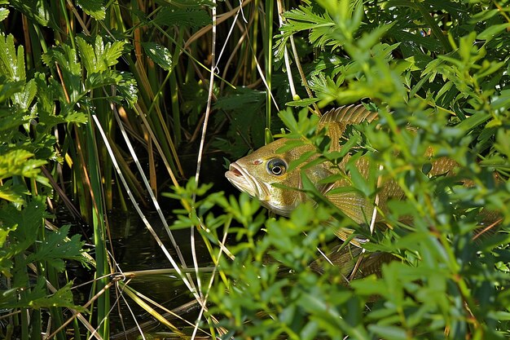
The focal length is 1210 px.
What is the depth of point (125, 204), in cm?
151.8
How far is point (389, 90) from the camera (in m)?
0.78
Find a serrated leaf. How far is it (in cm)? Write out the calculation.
Pixel: (58, 249)
Edge pixels: (26, 261), (80, 240)
Size in pixels = √((80 − 26)² + (261 − 240)²) = 58 px
Real size ≈ 5.0 cm
Depth = focal length × real size / size in pixels = 1210 × 5.0 / 58 = 104.3 cm
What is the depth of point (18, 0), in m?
1.18
